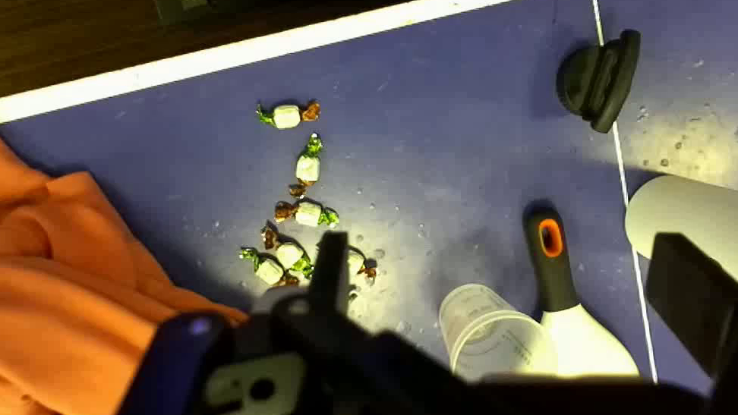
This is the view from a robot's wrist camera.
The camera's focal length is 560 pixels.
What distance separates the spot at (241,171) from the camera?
Around 20.2 inches.
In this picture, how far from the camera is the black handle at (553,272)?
The depth is 21.8 inches.
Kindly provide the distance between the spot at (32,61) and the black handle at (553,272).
47.4 inches
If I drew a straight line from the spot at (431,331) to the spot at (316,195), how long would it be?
7.3 inches or so.
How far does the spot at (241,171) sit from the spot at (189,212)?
Somewhere around 2.4 inches.
